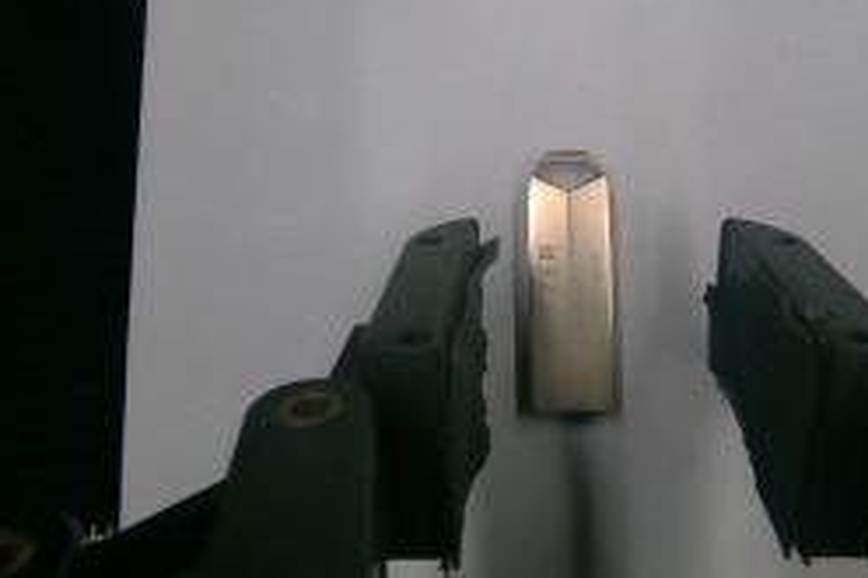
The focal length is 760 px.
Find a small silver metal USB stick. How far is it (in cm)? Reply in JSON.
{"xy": [572, 292], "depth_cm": 11.1}
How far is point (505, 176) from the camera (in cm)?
11.6
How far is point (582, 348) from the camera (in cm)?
11.0
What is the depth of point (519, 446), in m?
0.110
